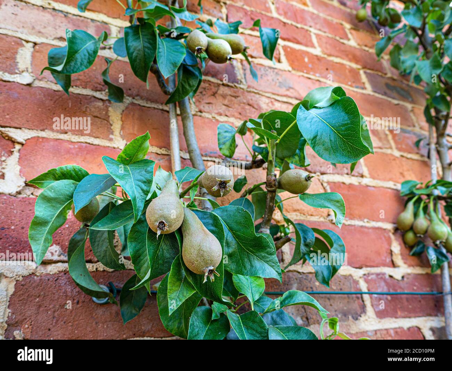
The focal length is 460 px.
Q: distance camera the green leaf located at <50, 215>
Use cm.
A: 51.0
Q: Is it the case that the pear located at <199, 247> is closer to the camera than the pear cluster located at <215, 45>?
A: Yes
Q: What's the depth to the surface at <0, 17>, in cm?
A: 70.7
Q: Compute the depth of the surface at <20, 175> in camera coordinates. Use cm.
A: 64.6
Q: What's the camera's distance to the surface at <228, 118>, in cm?
A: 85.0
